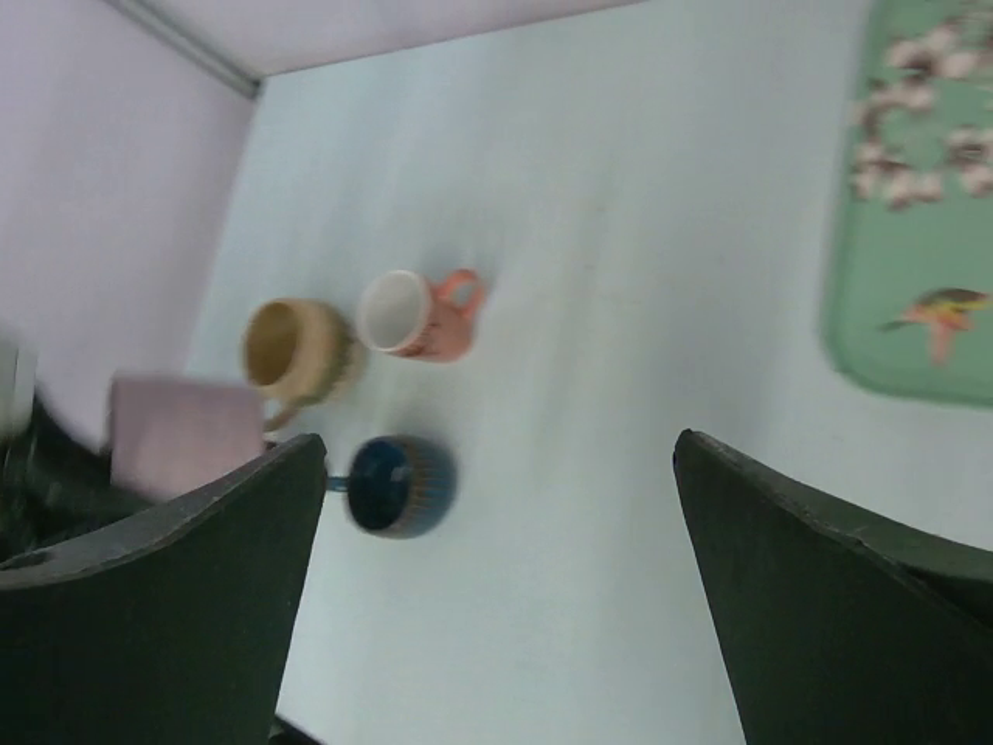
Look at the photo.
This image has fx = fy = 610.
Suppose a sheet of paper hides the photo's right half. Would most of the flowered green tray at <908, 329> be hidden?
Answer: yes
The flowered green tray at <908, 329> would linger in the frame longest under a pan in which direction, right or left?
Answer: right
